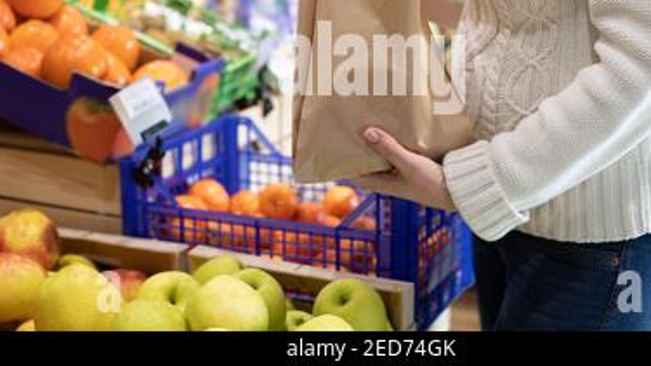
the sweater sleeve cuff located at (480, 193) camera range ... 6ft.
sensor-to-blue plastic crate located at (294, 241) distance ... 7ft.
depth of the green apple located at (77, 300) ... 6ft.
